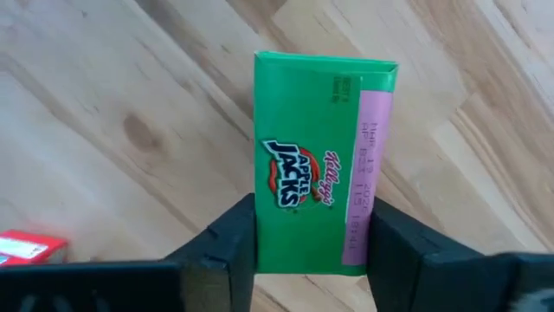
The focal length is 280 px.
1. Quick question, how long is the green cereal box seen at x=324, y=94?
2.7 inches
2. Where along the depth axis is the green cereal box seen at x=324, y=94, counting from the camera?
3.1 inches
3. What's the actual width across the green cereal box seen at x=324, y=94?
1.5 inches
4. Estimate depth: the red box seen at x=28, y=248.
7.8 inches
